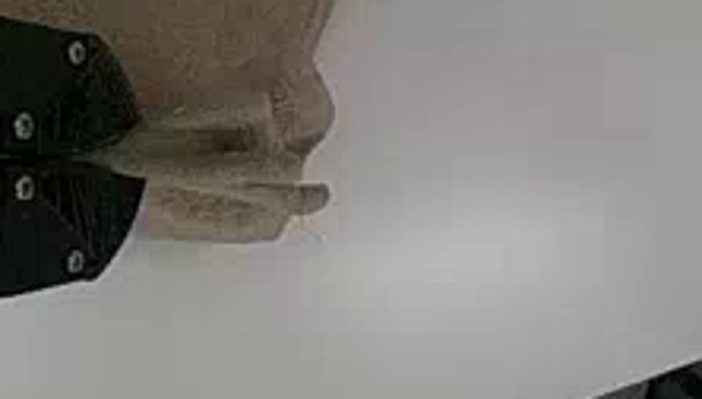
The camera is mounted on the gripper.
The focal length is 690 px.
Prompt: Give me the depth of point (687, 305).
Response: 549 millimeters

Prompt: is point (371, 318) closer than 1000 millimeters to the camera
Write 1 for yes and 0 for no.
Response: 1

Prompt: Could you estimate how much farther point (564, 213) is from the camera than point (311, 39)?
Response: 130 millimeters

